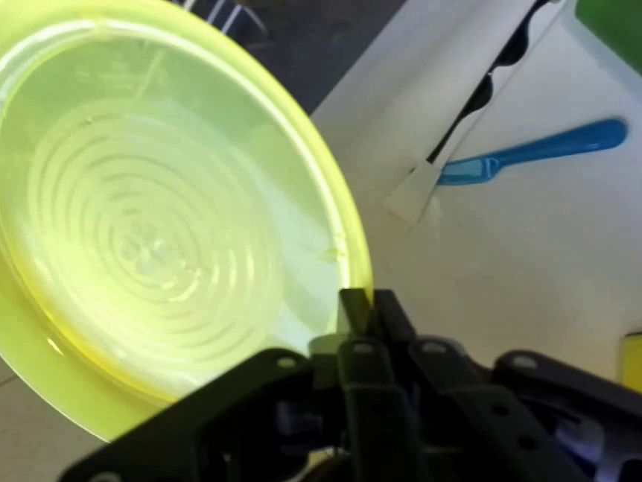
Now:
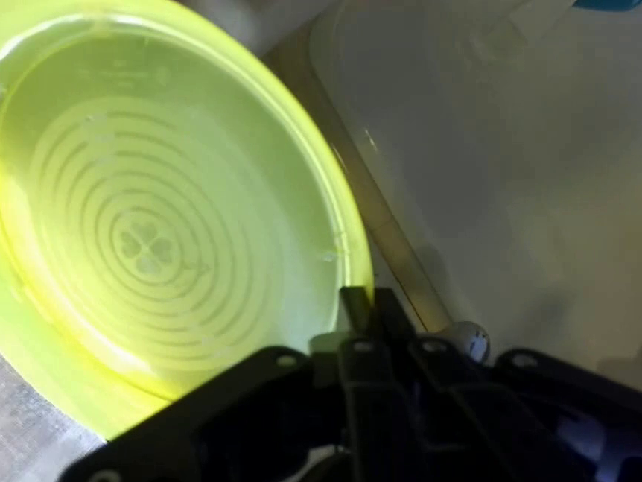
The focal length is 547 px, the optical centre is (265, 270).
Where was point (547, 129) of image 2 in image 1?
[458, 294]
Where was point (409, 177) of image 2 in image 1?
hidden
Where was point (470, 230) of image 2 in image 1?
hidden
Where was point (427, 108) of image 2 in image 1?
hidden
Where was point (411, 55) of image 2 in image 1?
hidden
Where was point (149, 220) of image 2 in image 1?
moved
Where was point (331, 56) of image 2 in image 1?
hidden
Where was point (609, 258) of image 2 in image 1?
hidden
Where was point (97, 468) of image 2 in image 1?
on the gripper
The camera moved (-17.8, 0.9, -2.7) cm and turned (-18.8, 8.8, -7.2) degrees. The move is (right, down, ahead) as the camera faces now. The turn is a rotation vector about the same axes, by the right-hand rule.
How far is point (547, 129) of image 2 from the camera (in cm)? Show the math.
Same point in image 1: (458, 294)
Lens distortion: small
Corrected for the turn = (458, 294) rotated by (18.8, -8.8, 7.2) degrees = (379, 132)
Parallax in x = 379 − 547 = -168 px
Pixels from centre = 379 − 265 = 114 px
Depth = (focal length × move right − pixels from centre × move ahead) ÷ parallax = (547 × (-17.8) − 114 × (-2.7)) ÷ (-168) = (-9736.6 − (-307.8)) ÷ (-168) = -9428.8 ÷ (-168) = 56.1 cm
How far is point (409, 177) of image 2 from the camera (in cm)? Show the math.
Same point in image 1: hidden, so can't triangulate
Depth by eye ≈ 54.7 cm
